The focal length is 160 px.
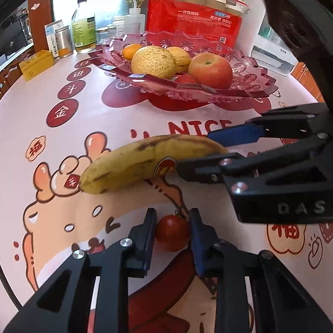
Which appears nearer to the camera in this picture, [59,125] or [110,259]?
[110,259]

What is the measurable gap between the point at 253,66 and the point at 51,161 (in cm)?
32.7

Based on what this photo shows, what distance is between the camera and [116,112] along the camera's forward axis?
0.607 feet

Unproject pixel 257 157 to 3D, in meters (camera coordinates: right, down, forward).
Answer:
(0.046, -0.005, 0.070)

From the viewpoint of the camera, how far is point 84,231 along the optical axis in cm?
11.1

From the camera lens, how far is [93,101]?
19.6 cm

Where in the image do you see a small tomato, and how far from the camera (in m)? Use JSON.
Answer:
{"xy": [172, 232], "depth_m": 0.096}

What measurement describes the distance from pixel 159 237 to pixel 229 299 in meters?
0.068

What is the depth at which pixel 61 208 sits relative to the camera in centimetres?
11.8

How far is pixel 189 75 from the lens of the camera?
18.6 centimetres

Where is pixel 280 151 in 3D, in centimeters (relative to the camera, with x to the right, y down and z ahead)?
(5.7, -0.8, 6.3)

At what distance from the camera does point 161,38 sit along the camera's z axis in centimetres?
24.4

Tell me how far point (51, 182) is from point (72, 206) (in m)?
0.040

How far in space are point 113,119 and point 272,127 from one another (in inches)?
6.67

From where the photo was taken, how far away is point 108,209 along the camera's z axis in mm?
124

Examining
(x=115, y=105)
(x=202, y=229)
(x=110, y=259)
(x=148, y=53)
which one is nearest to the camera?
(x=110, y=259)

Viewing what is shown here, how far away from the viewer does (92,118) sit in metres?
0.178

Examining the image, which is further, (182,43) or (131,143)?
(182,43)

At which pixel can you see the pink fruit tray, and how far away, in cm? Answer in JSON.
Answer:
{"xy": [260, 76], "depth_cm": 18.2}

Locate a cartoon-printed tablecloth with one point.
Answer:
(17,122)
